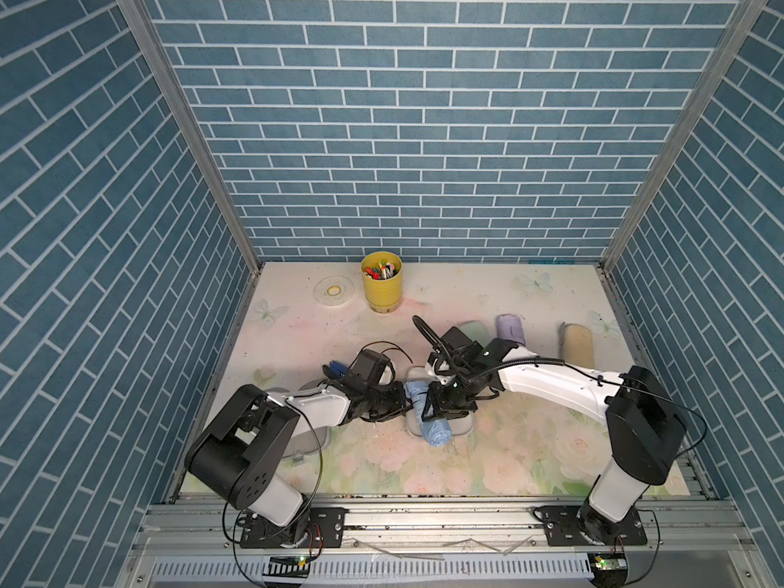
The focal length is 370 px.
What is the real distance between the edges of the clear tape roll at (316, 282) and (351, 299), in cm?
12.8
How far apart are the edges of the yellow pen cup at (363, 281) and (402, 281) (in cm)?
10.6
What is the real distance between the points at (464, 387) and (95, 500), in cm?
67.9
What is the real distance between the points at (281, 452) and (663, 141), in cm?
111.0
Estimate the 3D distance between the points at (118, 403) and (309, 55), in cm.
79.9
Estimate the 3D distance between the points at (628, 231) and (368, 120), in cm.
85.3
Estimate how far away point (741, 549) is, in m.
0.735
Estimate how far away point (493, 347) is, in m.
0.649
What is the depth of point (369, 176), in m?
1.020
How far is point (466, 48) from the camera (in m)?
0.784
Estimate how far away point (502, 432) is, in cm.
88.5
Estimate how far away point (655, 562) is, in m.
0.707
